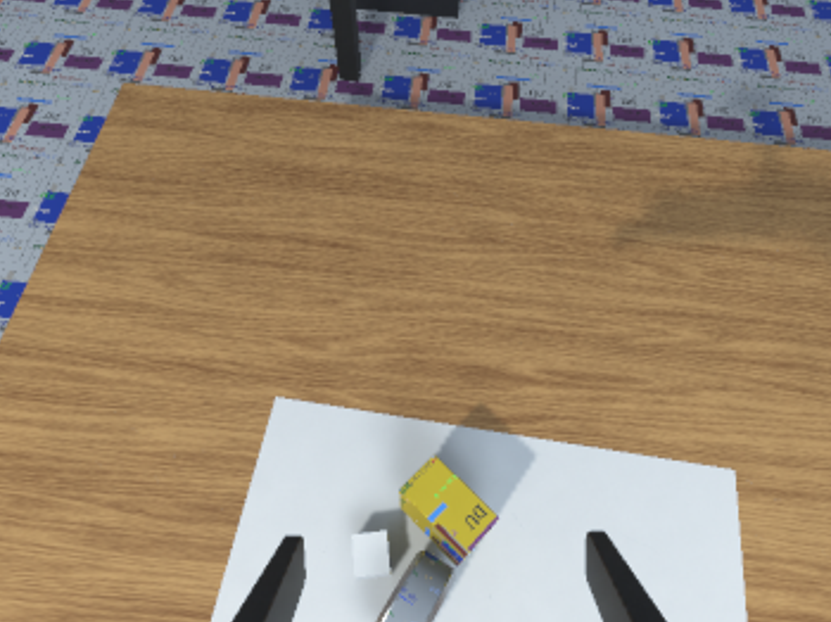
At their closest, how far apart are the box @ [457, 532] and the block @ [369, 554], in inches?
0.9
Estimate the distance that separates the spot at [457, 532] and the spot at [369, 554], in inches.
3.6
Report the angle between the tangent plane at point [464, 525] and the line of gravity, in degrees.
90
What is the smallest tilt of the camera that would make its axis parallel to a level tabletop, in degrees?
62
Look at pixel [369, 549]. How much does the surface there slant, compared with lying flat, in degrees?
0
